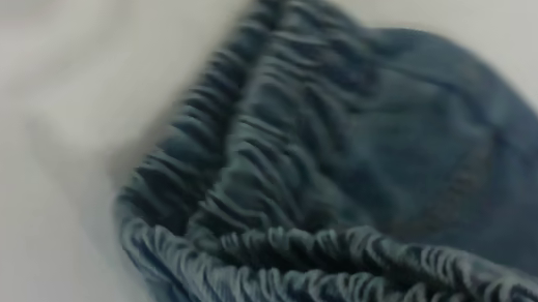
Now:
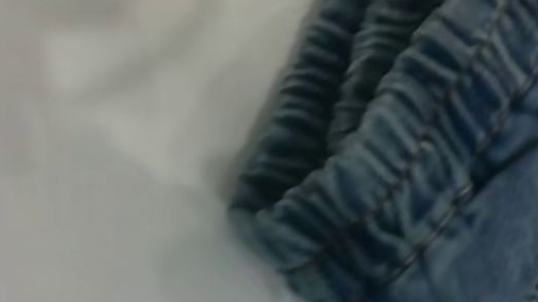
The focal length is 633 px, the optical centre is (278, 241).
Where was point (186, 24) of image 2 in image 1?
[119, 40]
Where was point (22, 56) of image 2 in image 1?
out of view
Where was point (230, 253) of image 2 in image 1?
[118, 263]
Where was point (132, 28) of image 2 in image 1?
[66, 30]
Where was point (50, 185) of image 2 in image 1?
out of view
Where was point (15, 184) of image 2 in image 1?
out of view
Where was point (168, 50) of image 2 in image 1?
[97, 58]
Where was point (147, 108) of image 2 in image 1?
[65, 105]
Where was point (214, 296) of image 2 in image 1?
[92, 301]
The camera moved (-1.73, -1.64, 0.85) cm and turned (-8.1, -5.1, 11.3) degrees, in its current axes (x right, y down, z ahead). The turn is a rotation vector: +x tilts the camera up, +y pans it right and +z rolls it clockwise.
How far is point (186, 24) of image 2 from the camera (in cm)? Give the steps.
In image 1: (119, 40)
Lens distortion: small
Corrected for the turn = (119, 40) rotated by (8.1, 5.1, -11.3) degrees = (125, -26)
Disparity in x = 125 - 186 = -61 px
Pixels from centre = 125 - 278 = -153 px
Depth = (focal length * move right - pixels from centre * move ahead) / disparity = (633 * (-1.73) - (-153) * 0.85) / (-61) = (-1095.09 - (-130.05)) / (-61) = -965.04 / (-61) = 15.8 cm
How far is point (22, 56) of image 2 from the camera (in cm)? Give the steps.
In image 1: out of view, so can't triangulate
Depth by eye ~ 14.5 cm
